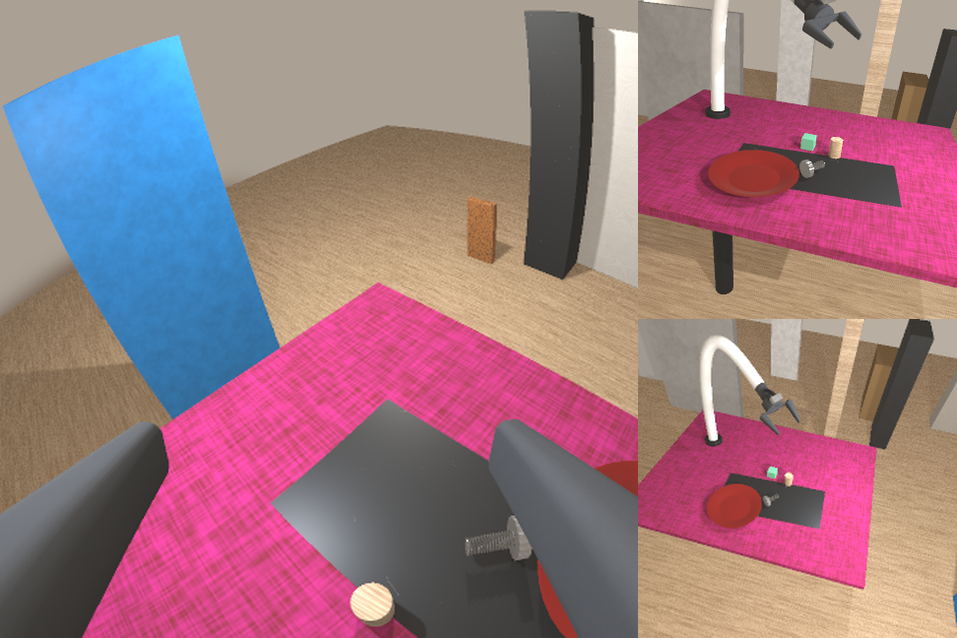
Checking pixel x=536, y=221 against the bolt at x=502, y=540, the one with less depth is the bolt at x=502, y=540.
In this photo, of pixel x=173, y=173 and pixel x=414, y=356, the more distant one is pixel x=173, y=173.
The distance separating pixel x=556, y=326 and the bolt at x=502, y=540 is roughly 181.0 cm.
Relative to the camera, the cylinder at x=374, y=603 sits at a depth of 27.5 cm.
